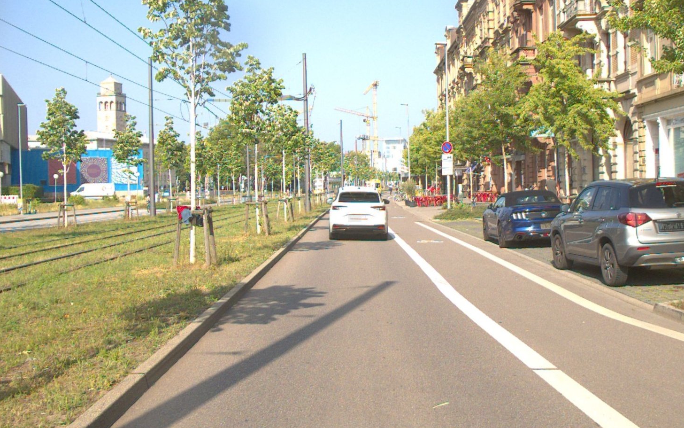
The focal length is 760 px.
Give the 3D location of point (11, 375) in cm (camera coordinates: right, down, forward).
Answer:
(-272, 126, 632)

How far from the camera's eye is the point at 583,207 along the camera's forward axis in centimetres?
1323

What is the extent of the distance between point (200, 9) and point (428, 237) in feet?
33.5

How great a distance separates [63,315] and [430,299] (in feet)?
15.9

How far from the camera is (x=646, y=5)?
1389 cm

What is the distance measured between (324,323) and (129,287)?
427cm

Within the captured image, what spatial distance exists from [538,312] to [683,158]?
20.3 m

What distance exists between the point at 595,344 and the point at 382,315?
2647 mm

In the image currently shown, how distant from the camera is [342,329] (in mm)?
8392

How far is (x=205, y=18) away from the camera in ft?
47.3

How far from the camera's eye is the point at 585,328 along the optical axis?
27.9 feet

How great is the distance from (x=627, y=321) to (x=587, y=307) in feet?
3.39

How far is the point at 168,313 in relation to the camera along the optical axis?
886cm

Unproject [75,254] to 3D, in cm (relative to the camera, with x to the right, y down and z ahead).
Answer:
(-648, 93, 1859)

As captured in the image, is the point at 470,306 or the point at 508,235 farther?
the point at 508,235

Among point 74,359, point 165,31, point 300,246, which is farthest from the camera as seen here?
point 300,246

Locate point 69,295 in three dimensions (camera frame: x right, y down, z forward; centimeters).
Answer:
(-395, 113, 1113)

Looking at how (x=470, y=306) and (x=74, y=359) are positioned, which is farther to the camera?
(x=470, y=306)

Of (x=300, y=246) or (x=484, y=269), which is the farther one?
(x=300, y=246)

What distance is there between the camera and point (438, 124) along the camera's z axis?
52.0 meters

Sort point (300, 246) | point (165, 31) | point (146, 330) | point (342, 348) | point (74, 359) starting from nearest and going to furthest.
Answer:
point (74, 359)
point (342, 348)
point (146, 330)
point (165, 31)
point (300, 246)

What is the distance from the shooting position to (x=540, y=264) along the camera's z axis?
1478cm

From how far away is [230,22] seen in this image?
1493 centimetres
